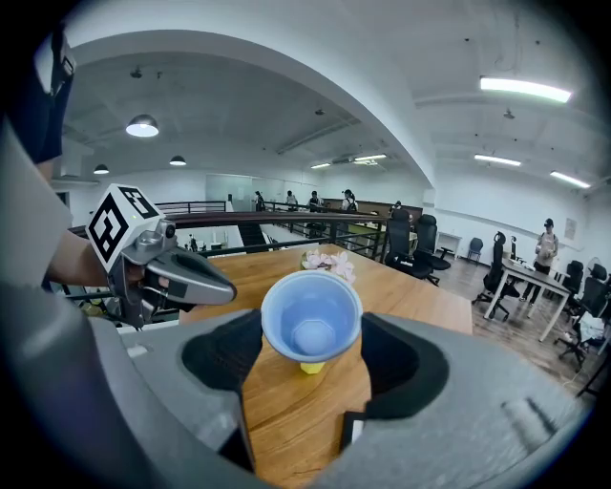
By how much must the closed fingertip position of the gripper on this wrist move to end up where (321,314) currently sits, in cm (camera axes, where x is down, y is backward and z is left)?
(0.7, -0.2, -1.7)

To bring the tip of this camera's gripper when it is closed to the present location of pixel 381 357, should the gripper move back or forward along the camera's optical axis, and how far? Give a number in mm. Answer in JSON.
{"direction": "back", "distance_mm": 47}

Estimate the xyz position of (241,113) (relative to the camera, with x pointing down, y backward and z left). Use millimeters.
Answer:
(-3426, -2902, 1827)

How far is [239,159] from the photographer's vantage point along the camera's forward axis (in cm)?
509.1

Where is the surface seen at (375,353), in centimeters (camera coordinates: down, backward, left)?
(6.4, -6.5, -3.8)

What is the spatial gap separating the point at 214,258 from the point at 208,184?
5846mm

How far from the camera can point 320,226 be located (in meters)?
3.708

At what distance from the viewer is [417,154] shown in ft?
7.504

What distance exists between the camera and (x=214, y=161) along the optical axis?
4.557 m

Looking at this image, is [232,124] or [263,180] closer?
[232,124]

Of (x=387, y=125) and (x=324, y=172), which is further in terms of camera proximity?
(x=324, y=172)

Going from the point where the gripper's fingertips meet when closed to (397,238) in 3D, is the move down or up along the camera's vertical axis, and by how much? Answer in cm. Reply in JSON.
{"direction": "up", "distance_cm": 8.7}

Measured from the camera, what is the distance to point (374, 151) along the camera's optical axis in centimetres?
441.7

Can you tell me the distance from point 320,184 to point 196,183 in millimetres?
5417

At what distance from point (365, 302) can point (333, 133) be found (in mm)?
4877

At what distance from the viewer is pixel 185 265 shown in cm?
15.7

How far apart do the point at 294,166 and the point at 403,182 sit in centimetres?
485.3

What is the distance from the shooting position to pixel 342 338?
8.9 centimetres

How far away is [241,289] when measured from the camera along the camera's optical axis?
483 mm

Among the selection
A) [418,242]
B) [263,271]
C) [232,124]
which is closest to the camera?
[263,271]

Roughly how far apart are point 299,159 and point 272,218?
670.3cm

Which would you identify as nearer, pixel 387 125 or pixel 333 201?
pixel 387 125

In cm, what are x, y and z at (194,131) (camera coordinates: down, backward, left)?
(-376.4, -344.3, 394.7)

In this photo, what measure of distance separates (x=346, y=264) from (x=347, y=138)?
16.760 feet

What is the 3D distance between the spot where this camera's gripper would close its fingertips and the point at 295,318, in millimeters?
10

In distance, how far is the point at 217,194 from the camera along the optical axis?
5.133 m

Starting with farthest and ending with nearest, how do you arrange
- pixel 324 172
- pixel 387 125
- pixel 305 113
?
1. pixel 324 172
2. pixel 305 113
3. pixel 387 125
